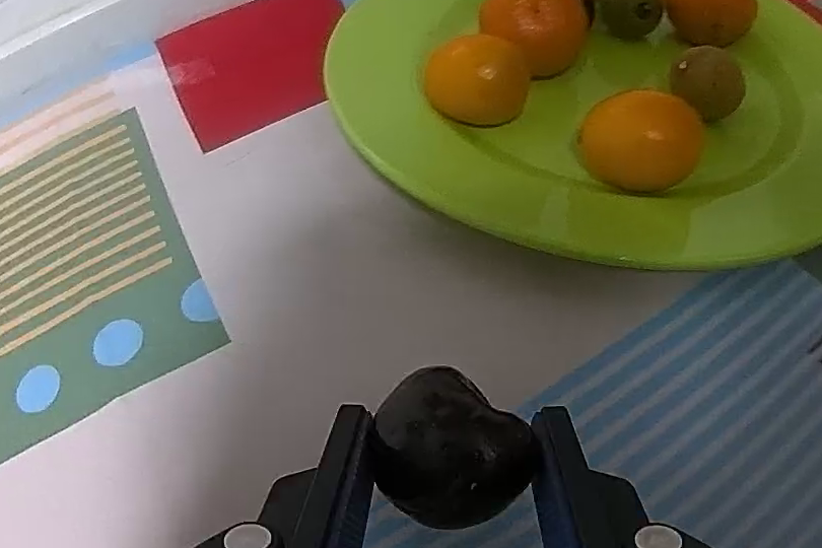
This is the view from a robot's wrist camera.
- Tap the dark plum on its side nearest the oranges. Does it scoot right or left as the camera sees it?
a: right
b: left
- b
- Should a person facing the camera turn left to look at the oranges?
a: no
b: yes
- b
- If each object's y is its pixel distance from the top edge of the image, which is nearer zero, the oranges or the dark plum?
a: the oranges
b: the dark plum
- a
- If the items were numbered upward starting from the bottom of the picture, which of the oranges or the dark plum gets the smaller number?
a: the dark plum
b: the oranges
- a
